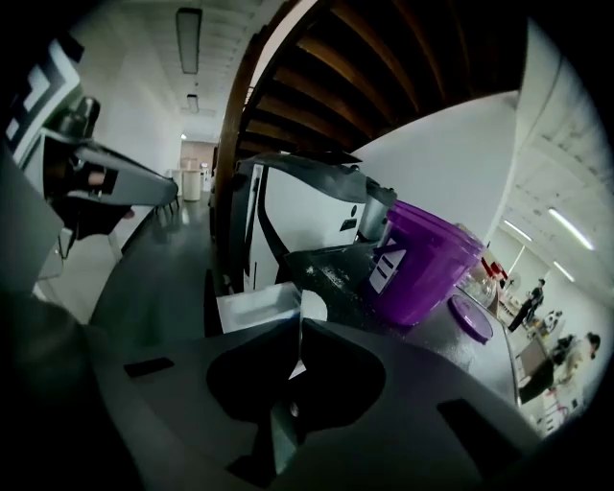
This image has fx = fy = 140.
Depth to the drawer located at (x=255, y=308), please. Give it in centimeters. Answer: It's roughly 26.0 cm from the lens.
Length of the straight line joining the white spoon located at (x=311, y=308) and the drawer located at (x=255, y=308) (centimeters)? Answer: It comes to 17.8 cm.
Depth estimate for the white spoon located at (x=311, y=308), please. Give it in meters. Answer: Estimated at 0.124 m.
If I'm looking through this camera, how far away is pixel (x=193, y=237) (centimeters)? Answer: Depth: 169.7 cm.
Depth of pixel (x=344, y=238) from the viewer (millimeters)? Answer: 642 mm from the camera.
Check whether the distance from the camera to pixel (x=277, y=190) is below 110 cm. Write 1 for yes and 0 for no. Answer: 1
